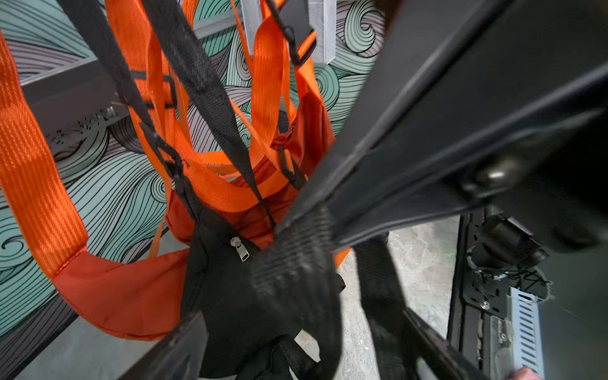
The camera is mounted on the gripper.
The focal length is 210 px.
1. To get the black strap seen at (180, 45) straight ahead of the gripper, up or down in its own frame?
up
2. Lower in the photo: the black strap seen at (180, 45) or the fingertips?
the fingertips
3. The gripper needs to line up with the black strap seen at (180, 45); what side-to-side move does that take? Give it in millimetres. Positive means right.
-73
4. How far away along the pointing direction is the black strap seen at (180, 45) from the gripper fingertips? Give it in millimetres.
91
